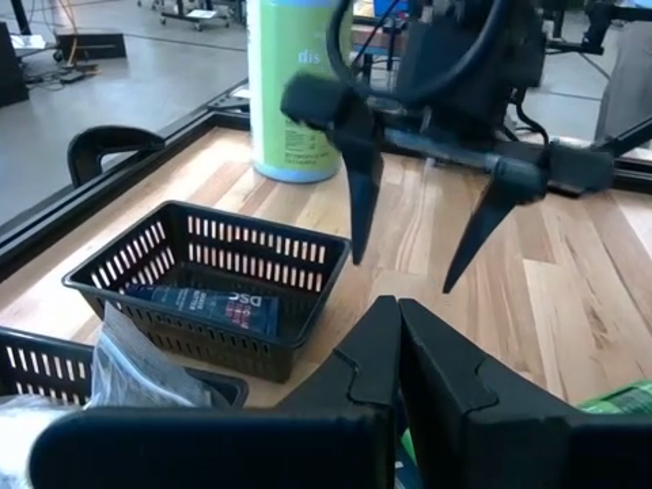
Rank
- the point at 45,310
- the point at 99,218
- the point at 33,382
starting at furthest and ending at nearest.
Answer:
the point at 99,218, the point at 45,310, the point at 33,382

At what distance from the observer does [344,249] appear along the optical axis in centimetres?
31.5

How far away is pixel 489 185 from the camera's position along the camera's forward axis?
0.774 ft

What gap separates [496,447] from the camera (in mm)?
47

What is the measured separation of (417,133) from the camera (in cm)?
25.2

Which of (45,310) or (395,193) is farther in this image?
(395,193)

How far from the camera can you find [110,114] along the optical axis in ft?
10.08

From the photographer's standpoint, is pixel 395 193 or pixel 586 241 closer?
pixel 586 241

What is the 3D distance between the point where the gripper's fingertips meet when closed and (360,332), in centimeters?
2.8

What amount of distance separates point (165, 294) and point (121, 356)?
0.15 meters

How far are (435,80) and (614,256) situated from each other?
33.5 centimetres

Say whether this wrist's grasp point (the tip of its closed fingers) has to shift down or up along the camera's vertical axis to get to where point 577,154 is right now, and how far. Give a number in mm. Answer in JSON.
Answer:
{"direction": "up", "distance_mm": 66}

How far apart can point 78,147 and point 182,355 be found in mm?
311

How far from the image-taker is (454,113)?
213mm

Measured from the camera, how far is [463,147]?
0.24 m

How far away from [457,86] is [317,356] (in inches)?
7.57

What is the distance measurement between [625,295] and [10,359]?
44.8cm

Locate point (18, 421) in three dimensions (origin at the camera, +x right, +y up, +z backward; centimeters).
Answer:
(-13.0, -7.5, -19.4)

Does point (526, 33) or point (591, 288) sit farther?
point (591, 288)

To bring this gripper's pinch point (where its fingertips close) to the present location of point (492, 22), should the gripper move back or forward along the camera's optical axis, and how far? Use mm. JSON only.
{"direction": "forward", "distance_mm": 70}

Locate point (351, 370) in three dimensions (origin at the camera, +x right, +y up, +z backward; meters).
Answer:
(0.004, -0.020, -0.069)

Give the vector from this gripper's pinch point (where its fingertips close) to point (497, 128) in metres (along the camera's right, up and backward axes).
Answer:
(0.073, 0.081, -0.118)

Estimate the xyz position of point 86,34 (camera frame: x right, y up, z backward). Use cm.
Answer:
(-200.2, 176.0, -381.6)

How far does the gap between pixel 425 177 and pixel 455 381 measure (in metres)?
0.50

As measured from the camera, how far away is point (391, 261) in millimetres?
394

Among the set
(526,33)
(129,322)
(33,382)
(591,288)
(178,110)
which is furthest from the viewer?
(178,110)

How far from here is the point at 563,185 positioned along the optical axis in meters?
0.22
